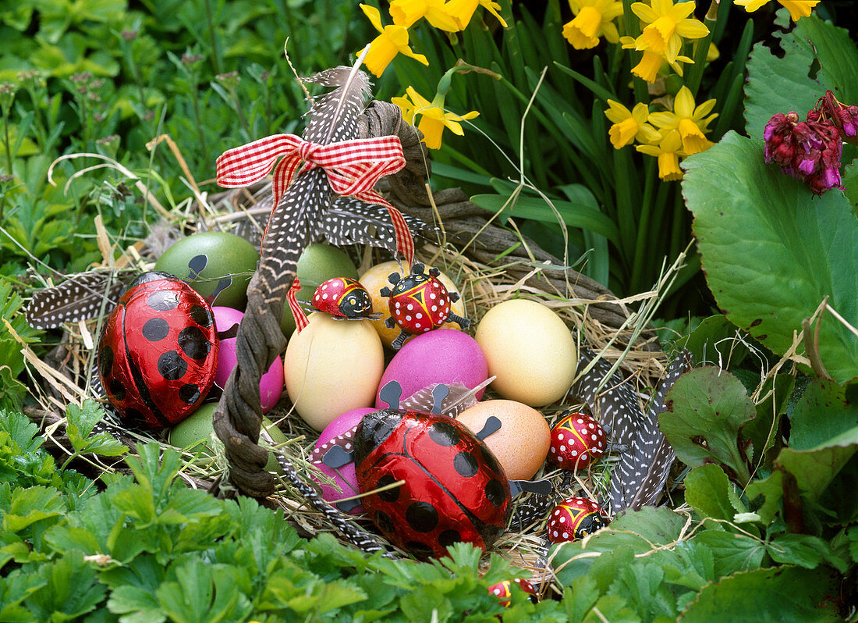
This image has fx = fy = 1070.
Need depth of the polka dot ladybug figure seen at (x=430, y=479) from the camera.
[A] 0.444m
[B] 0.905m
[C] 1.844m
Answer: [A] 0.444m
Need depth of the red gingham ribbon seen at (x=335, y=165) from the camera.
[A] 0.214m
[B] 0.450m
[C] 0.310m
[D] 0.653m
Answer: [B] 0.450m
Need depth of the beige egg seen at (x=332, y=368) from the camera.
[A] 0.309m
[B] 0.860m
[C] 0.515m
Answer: [C] 0.515m
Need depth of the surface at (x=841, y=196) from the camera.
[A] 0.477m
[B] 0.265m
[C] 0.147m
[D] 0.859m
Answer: [A] 0.477m
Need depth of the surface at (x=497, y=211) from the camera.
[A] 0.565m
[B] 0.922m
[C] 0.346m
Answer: [A] 0.565m
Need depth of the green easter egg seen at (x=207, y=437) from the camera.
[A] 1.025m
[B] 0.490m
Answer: [B] 0.490m
